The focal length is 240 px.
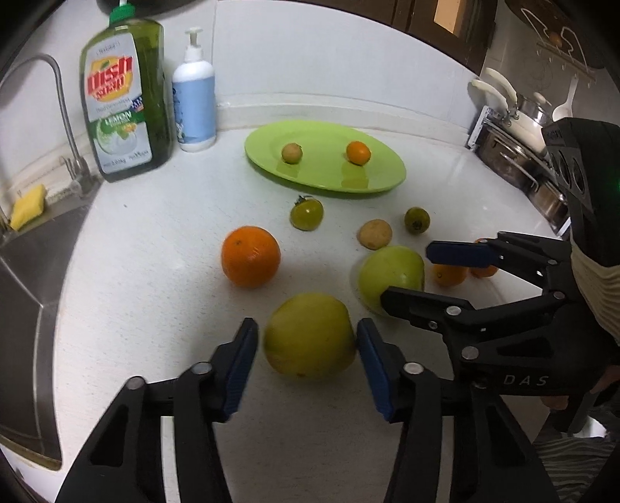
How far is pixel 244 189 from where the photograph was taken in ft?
0.788

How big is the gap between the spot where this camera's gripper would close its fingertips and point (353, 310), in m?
0.050

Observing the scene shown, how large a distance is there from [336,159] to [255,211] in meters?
0.152

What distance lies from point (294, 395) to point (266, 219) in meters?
0.151

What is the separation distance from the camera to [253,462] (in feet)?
0.309

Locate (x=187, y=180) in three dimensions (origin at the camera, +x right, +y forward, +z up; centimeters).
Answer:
(-14.0, 24.2, 9.7)

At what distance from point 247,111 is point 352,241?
30.5cm

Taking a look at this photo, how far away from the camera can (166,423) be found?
0.322 ft

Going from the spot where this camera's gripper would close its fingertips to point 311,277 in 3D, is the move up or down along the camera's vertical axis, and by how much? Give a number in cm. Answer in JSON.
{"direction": "up", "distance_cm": 2.4}

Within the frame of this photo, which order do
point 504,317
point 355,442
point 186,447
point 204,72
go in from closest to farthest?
point 186,447 < point 504,317 < point 355,442 < point 204,72

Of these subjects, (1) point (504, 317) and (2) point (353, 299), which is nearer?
(1) point (504, 317)

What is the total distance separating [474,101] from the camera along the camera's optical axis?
44.8 cm

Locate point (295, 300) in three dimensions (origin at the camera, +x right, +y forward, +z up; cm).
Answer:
(-0.6, 11.8, -1.9)

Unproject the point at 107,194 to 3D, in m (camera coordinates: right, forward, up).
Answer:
(-0.257, 0.217, 0.089)

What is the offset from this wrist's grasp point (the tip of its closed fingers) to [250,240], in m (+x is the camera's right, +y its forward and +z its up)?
(-0.036, 0.018, 0.049)

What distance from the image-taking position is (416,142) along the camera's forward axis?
17.79 inches

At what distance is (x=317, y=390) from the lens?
0.127 m

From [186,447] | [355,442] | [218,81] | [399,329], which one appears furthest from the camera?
[218,81]

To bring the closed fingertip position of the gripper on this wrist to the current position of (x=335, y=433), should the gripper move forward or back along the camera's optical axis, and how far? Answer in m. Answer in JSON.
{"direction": "back", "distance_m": 0.019}

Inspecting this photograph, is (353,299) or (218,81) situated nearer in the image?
(353,299)

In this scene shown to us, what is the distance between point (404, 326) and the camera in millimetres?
162

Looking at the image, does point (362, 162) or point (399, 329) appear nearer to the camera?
point (399, 329)

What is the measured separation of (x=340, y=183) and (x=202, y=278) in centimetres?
16.8

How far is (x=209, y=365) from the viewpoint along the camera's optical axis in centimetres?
7.5

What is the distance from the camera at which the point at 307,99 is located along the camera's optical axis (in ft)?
1.197

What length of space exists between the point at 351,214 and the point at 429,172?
0.749 ft
